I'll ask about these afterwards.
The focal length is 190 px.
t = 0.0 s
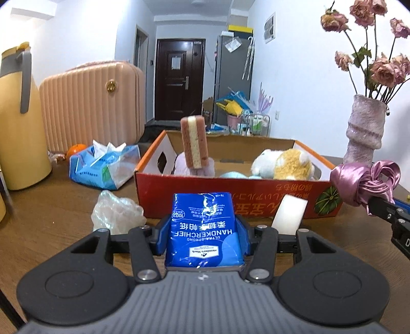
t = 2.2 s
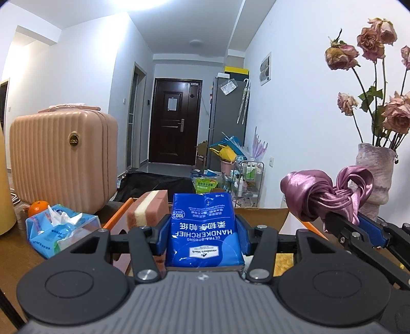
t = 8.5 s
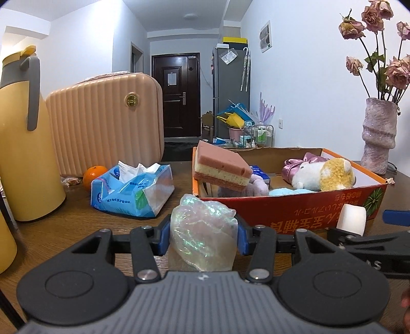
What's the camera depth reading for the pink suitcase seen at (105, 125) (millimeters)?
I'd say 375 millimeters.
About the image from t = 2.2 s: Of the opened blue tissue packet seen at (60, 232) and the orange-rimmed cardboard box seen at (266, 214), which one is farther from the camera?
The farther one is the orange-rimmed cardboard box.
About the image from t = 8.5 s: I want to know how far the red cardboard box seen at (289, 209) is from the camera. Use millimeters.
Looks like 210 millimeters.
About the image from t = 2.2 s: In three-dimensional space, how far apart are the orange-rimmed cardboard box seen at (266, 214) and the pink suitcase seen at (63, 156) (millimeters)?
446 millimeters
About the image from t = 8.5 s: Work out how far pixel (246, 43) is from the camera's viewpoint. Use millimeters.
About 2599 millimeters from the camera.
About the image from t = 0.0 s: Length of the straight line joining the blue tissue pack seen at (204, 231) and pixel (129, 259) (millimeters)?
They're about 119 millimeters apart.
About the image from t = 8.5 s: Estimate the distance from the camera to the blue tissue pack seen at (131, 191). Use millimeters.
Depth: 288 millimeters.
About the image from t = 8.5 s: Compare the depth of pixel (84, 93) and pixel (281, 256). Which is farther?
Pixel (84, 93), I'd say.
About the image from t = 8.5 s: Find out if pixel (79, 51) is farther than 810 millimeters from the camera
yes
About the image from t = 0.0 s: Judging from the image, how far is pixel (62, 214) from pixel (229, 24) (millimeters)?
Approximately 4160 millimeters.
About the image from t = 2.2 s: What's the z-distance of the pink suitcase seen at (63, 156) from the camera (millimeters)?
Its depth is about 323 millimeters.
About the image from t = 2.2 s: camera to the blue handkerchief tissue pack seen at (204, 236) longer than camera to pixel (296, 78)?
no
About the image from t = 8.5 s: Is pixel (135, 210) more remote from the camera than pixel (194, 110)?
no
